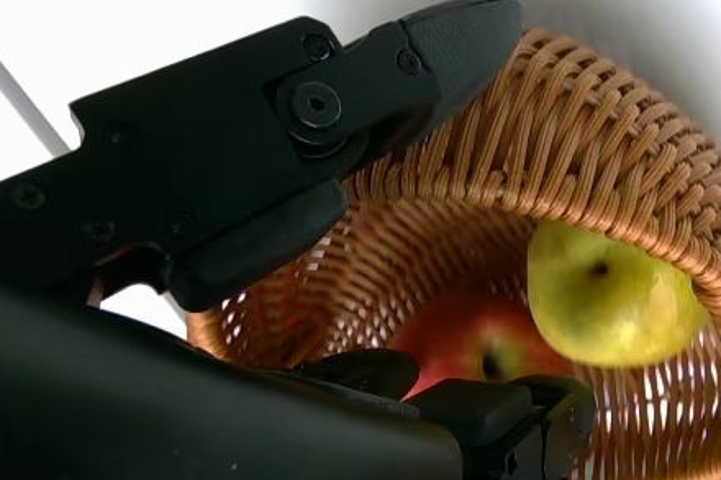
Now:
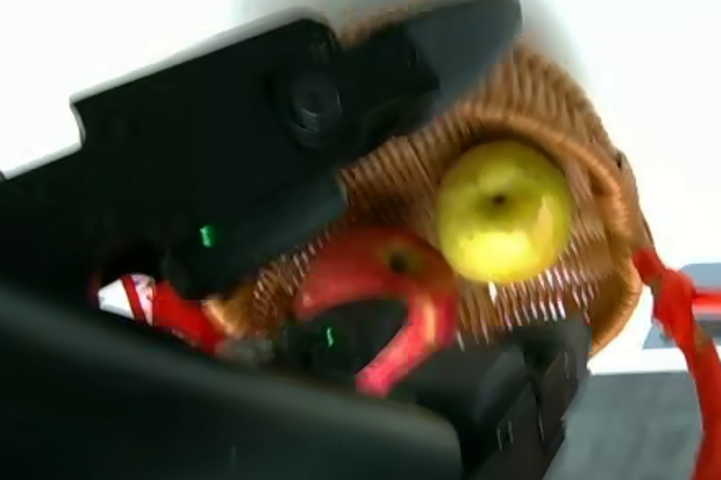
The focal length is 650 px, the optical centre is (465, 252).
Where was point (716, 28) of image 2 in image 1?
out of view
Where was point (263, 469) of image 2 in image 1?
on the gripper
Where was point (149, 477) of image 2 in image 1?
on the gripper
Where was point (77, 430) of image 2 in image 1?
on the gripper
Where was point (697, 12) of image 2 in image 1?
out of view
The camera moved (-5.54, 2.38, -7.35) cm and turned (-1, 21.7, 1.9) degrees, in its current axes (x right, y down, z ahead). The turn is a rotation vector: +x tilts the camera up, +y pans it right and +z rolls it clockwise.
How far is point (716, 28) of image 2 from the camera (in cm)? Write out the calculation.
In image 1: out of view, so can't triangulate
Estimated depth ≈ 29.4 cm
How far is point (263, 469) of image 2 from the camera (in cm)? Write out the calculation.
In image 1: it moves with the camera, so can't triangulate
Estimated depth ≈ 7.2 cm
